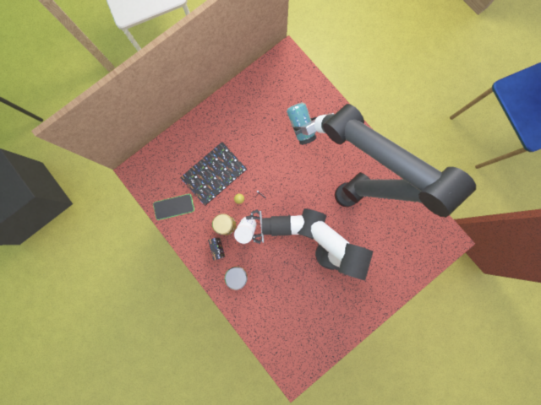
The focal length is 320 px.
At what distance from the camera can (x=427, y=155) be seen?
216.4cm

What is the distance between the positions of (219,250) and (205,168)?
0.337 metres

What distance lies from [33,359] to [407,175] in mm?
2529

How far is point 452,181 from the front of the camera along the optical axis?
2.010ft

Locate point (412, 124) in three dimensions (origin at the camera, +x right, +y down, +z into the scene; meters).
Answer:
(0.990, -0.543, 2.193)

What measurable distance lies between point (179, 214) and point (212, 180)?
0.613ft

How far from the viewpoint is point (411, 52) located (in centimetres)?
225.6

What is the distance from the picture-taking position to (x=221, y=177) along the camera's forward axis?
1247mm

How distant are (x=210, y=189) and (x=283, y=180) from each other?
289mm

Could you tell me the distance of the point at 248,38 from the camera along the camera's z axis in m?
1.197

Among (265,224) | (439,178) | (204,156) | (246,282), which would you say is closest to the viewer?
(439,178)

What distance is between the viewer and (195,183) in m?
1.246

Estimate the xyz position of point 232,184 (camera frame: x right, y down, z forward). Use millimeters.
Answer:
(-150, -72, 1255)

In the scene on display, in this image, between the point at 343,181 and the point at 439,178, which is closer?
the point at 439,178

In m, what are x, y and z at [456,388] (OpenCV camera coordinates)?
(1.166, 1.172, 1.983)

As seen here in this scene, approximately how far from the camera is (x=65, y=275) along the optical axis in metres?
2.108

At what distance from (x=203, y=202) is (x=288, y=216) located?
1.178 ft

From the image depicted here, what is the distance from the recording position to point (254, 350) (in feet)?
3.863

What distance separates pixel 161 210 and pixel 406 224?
95.4 cm

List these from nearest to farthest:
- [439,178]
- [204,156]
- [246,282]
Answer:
[439,178] < [246,282] < [204,156]

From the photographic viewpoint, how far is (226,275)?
117.8 centimetres

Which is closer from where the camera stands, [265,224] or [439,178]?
[439,178]
